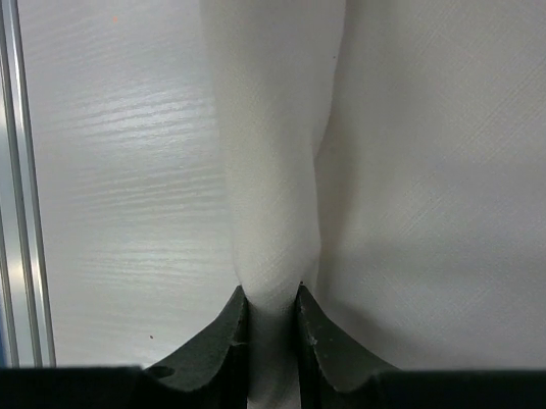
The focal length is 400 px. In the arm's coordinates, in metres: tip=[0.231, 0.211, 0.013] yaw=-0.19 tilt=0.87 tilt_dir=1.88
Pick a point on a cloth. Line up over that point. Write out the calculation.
Cloth: pixel (415, 147)
Where the gripper would land: (273, 301)
Gap right in the image ≈ 0.047 m
Gap up in the image ≈ 0.055 m
Image right, in the arm's axes = (cos(yaw), sin(yaw)) = (cos(-0.19), sin(-0.19)) = (0.982, -0.189)
Image up, in the arm's axes = (-sin(yaw), cos(yaw)) = (0.189, 0.982)
Move = gap right × image right + gap up × image up = 0.047 × (0.982, -0.189) + 0.055 × (0.189, 0.982) = (0.057, 0.045) m
Goal = tip + move = (0.231, 0.211) + (0.057, 0.045) = (0.288, 0.256) m
Length of the move = √(0.057² + 0.045²) = 0.073 m
Already lined up (within 0.02 m)? 0.073 ≥ 0.02, so no
